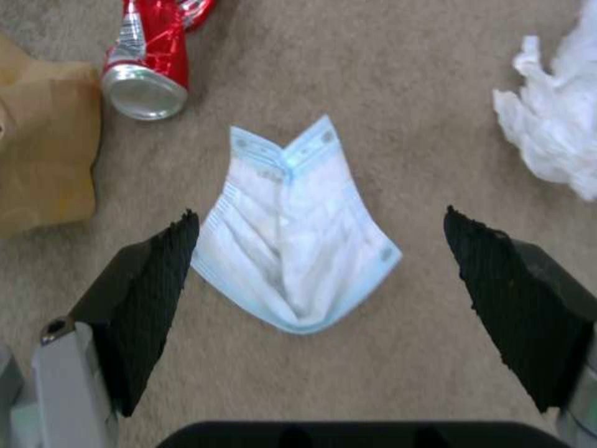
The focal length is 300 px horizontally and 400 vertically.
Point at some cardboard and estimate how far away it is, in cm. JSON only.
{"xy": [50, 100], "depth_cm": 18.7}
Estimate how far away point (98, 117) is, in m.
0.225
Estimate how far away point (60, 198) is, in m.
0.201
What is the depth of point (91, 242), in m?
0.221
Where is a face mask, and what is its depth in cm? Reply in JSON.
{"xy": [291, 244], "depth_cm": 19.5}
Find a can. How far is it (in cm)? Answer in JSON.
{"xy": [146, 69], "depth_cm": 19.0}
